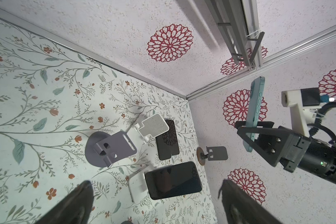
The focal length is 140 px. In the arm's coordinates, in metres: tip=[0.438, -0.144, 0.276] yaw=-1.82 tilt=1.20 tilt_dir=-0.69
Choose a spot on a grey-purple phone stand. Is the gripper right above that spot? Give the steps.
Grey-purple phone stand: at (110, 147)
Where the gripper would land: (45, 194)
Offset right in the image ≈ 0.077 m
Offset up in the image ≈ 0.084 m
Image right, in the arm's axes = (cos(yaw), sin(yaw)) = (cos(-1.82), sin(-1.82)) = (-0.247, -0.969)
Image up, in the arm's axes = (-sin(yaw), cos(yaw)) = (0.969, -0.247)
Move = offset right × image right + offset up × image up = 0.077 × (-0.247, -0.969) + 0.084 × (0.969, -0.247) = (0.062, -0.095) m
Goal = tip + move = (0.438, -0.144) + (0.062, -0.095) = (0.500, -0.239) m
Length of the move = √(0.062² + (-0.095)²) = 0.113 m
Lined up (within 0.02 m)? 0.113 ≥ 0.02, so no
